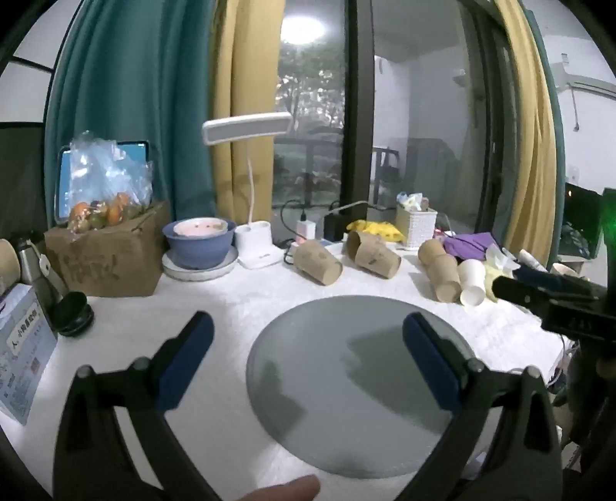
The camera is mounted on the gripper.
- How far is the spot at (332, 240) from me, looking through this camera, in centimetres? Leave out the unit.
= 61.9
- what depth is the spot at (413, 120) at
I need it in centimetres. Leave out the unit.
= 73.8
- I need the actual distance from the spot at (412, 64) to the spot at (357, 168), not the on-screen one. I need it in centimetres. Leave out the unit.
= 54.5
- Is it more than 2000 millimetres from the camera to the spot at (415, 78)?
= No.
